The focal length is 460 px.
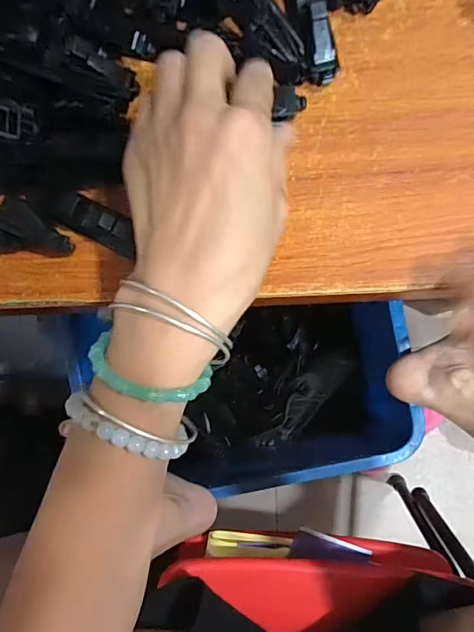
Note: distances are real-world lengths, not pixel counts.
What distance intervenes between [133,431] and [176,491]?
31.4cm

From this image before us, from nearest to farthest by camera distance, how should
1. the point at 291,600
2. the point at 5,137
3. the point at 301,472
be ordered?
the point at 5,137
the point at 291,600
the point at 301,472

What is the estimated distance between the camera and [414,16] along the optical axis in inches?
10.62

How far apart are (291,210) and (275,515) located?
2.268 feet

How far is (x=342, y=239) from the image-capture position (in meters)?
0.26

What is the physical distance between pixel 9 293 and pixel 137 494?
0.14 metres

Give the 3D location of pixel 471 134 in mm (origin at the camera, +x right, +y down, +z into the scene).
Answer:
(127, -96, 259)

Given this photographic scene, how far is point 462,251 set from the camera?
24.9 centimetres

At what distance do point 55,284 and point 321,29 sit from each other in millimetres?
193

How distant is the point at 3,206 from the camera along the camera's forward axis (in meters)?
0.25

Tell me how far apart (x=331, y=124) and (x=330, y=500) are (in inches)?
28.33

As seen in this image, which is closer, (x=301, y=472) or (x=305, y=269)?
(x=305, y=269)

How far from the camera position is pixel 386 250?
0.833 feet

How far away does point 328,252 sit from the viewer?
0.841ft

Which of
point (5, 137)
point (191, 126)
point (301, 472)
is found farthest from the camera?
point (301, 472)

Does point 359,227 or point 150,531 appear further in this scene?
point 359,227

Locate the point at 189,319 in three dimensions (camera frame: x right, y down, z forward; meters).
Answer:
(-0.019, 0.002, 0.194)

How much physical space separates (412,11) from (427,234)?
120mm

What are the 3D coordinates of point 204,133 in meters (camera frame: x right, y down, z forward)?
(-0.012, -0.069, 0.189)

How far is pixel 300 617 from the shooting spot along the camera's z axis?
404 millimetres

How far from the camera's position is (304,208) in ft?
0.85

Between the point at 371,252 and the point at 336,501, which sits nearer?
the point at 371,252

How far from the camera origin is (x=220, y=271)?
193 mm
